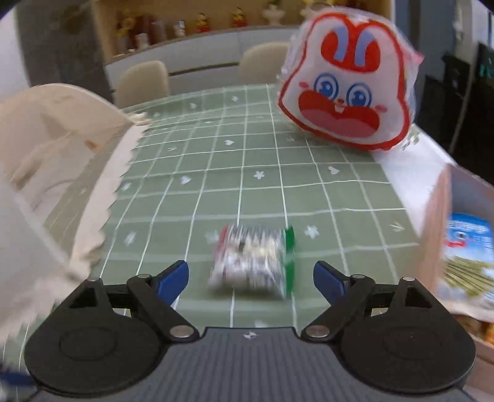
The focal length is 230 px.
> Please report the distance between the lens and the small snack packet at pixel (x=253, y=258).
7.3 in
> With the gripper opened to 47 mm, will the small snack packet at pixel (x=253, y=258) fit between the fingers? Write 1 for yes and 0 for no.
0
